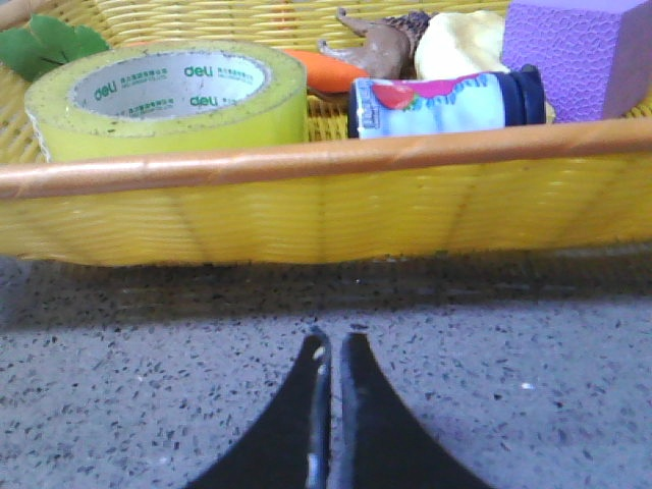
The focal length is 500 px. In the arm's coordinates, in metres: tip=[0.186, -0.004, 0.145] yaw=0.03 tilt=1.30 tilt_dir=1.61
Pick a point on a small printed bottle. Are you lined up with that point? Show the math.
Small printed bottle: at (442, 103)
Going straight down, the gripper lands at: (340, 457)
Offset right in the picture ≈ 0.050 m
Offset up in the picture ≈ 0.122 m
Picture right, in the arm's axes = (cos(yaw), sin(yaw)) = (cos(0.03), sin(0.03)) = (1.000, 0.030)
Picture up, in the arm's axes = (-sin(yaw), cos(yaw)) = (-0.030, 1.000)
Move = offset right × picture right + offset up × picture up = 0.050 × (1.000, 0.030) + 0.122 × (-0.030, 1.000) = (0.046, 0.123) m
New position = tip + move = (0.186, -0.004) + (0.046, 0.123) = (0.232, 0.119) m
Distance to move = √(0.046² + 0.123²) = 0.131 m
Lined up (within 0.02 m)? 0.131 ≥ 0.02, so no
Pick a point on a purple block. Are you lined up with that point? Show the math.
Purple block: at (576, 52)
Going straight down, the gripper lands at: (340, 457)
Offset right in the picture ≈ 0.126 m
Offset up in the picture ≈ 0.175 m
Picture right, in the arm's axes = (cos(yaw), sin(yaw)) = (cos(0.03), sin(0.03)) = (1.000, 0.030)
Picture up, in the arm's axes = (-sin(yaw), cos(yaw)) = (-0.030, 1.000)
Move = offset right × picture right + offset up × picture up = 0.126 × (1.000, 0.030) + 0.175 × (-0.030, 1.000) = (0.121, 0.179) m
New position = tip + move = (0.186, -0.004) + (0.121, 0.179) = (0.307, 0.175) m
Distance to move = √(0.121² + 0.179²) = 0.216 m
Lined up (within 0.02 m)? 0.216 ≥ 0.02, so no
